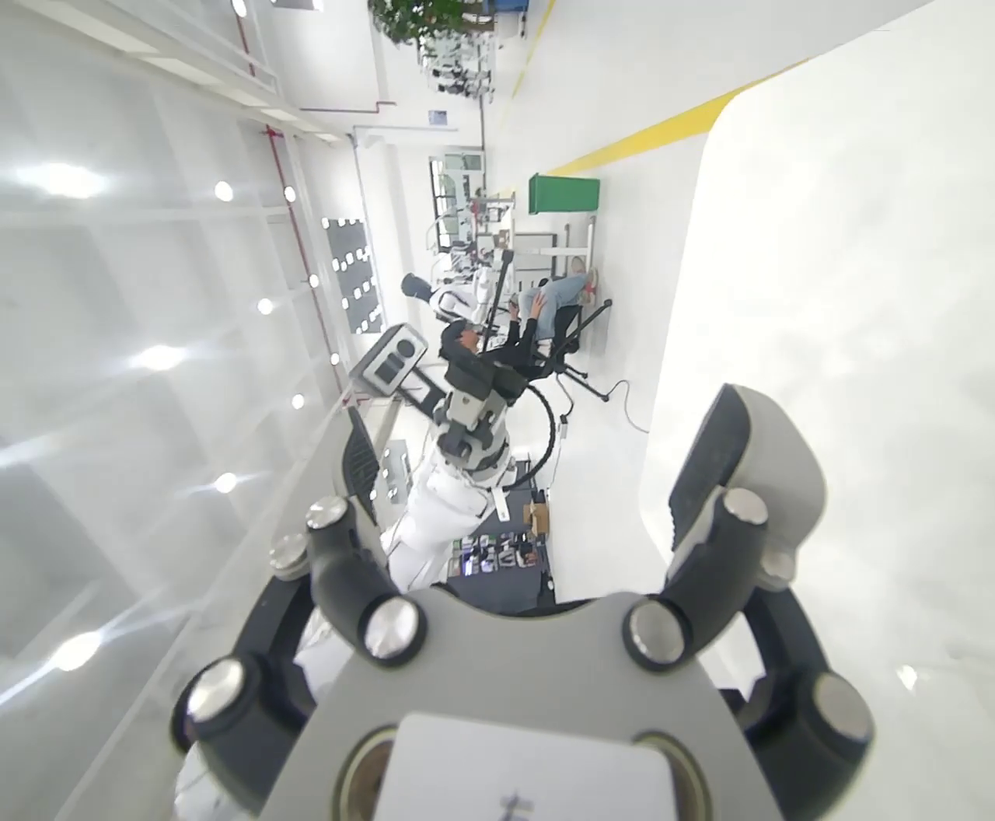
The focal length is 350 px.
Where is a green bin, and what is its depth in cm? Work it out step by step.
Pixel: (550, 195)
Opposite edges: (528, 194), (598, 194)
Span in the image = 598 - 528 = 70 px
Actual span: about 48.6 cm
Distance = focal length * actual span / span in the image = 350 * 48.6 / 70 = 243.0 cm
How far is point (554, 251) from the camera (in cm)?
261.1
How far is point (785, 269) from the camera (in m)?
0.300
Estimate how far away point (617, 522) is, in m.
2.387
